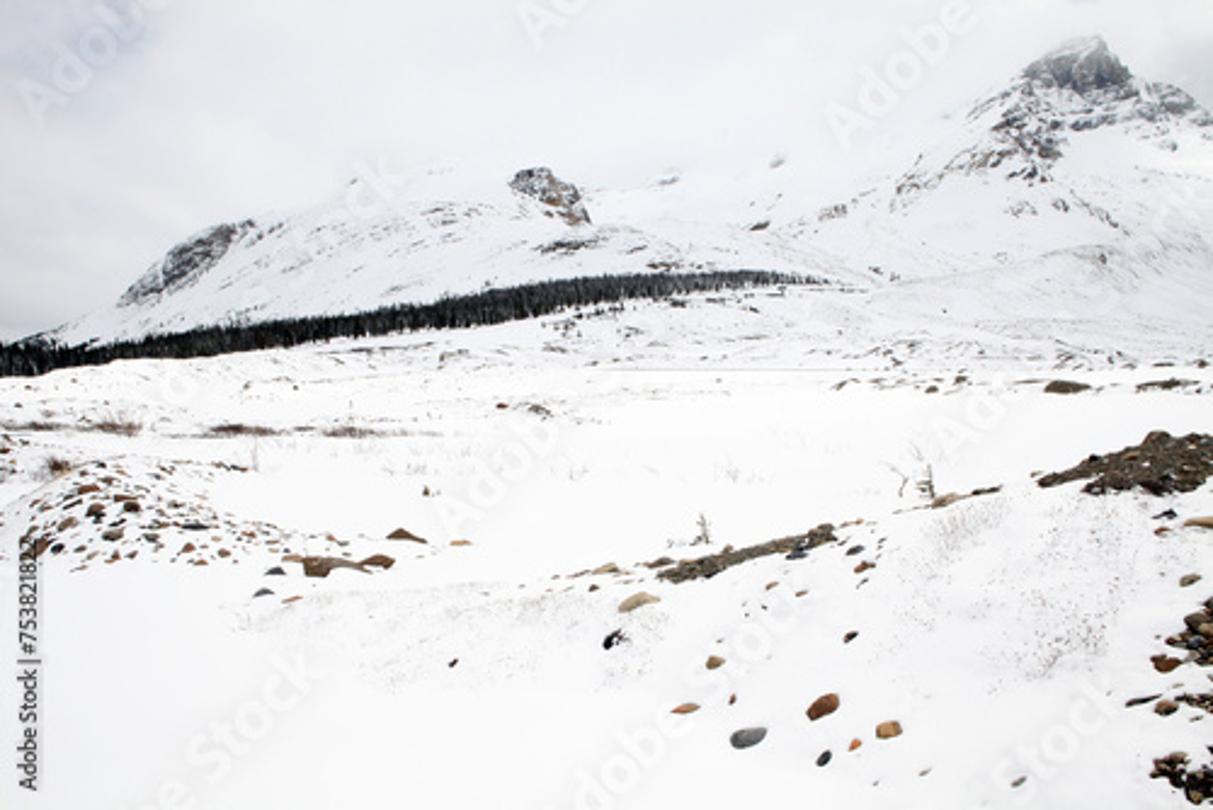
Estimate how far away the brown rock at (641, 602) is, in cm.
543.8
